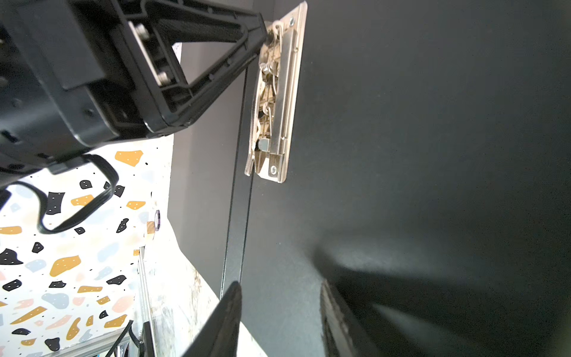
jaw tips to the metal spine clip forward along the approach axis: 6.7 cm
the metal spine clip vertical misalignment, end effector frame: Up 7.1 cm
